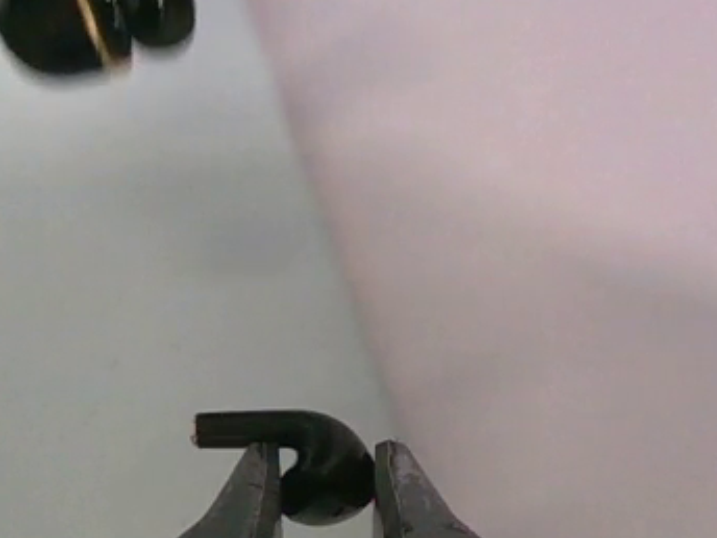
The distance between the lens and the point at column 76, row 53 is 236 millimeters.
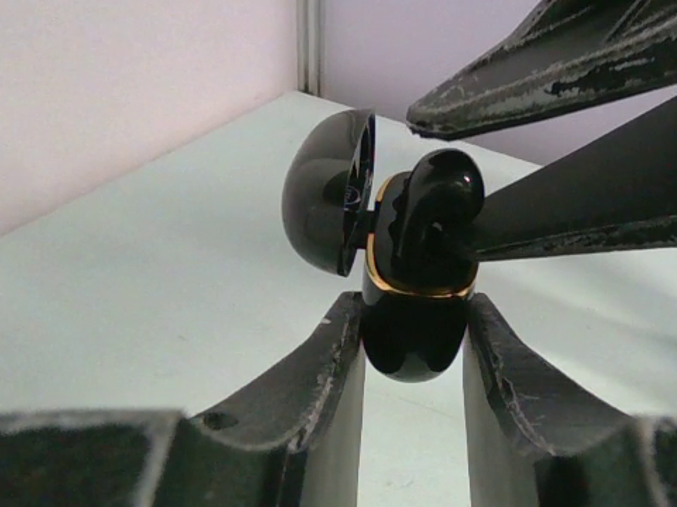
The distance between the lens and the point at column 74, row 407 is 468 millimeters.
